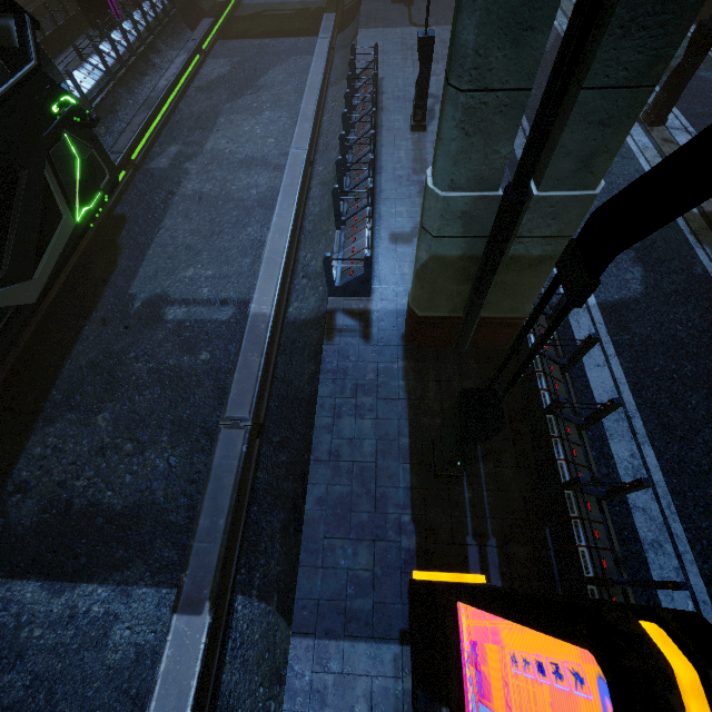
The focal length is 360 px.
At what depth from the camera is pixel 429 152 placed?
11.3 m

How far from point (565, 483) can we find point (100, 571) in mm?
8294

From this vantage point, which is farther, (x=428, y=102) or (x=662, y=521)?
(x=428, y=102)

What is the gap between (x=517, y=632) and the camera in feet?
16.7

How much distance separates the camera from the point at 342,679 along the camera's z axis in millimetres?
4914

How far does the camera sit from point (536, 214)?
15.2 ft

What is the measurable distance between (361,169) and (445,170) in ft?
19.2

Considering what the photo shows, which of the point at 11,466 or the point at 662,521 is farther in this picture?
the point at 11,466

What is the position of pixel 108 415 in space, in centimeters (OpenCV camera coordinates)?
(-577, 139, 830)

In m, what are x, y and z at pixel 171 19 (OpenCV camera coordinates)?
(-9.75, -17.83, 18.86)

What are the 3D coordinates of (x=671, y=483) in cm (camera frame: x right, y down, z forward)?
(533, 215, 602)

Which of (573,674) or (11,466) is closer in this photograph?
(573,674)

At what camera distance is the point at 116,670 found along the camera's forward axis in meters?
5.92

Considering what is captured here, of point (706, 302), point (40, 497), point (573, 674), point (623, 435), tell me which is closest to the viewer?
point (573, 674)

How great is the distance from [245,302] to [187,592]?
675 centimetres

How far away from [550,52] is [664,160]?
1834 cm

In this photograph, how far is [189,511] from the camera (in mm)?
7148

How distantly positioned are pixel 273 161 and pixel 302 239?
4602mm

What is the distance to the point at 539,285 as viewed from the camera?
18.9 ft

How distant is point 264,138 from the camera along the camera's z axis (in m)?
14.2

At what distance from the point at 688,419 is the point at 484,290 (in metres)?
4.70

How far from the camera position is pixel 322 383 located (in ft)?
23.9

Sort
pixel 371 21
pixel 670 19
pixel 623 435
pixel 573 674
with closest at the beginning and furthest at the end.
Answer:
1. pixel 670 19
2. pixel 573 674
3. pixel 623 435
4. pixel 371 21
